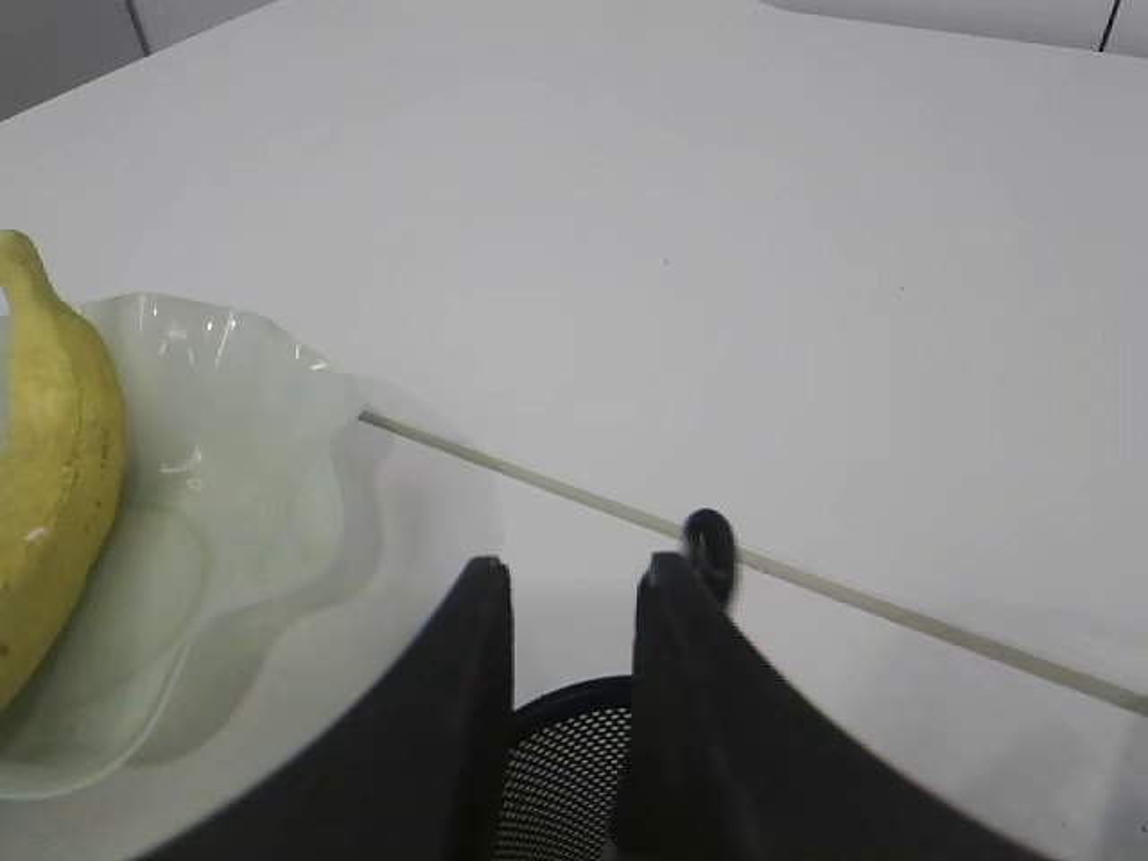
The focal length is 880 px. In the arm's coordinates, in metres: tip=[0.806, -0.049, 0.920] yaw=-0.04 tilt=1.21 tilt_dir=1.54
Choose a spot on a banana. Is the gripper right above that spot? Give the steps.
Banana: at (61, 465)
Where the gripper would land: (576, 799)
Offset right in the picture ≈ -0.180 m
Offset up in the picture ≈ 0.141 m
Picture right, in the arm's axes = (cos(yaw), sin(yaw)) = (cos(-0.04), sin(-0.04)) = (0.999, -0.040)
Picture up, in the arm's axes = (-sin(yaw), cos(yaw)) = (0.040, 0.999)
Move = offset right * picture right + offset up * picture up = -0.180 * (0.999, -0.040) + 0.141 * (0.040, 0.999) = (-0.174, 0.148) m
Target = tip + move = (0.806, -0.049) + (-0.174, 0.148) = (0.632, 0.099) m
Distance to move = sqrt((-0.174)^2 + 0.148^2) = 0.228 m
Lined up (within 0.02 m)? 0.228 >= 0.02, so no
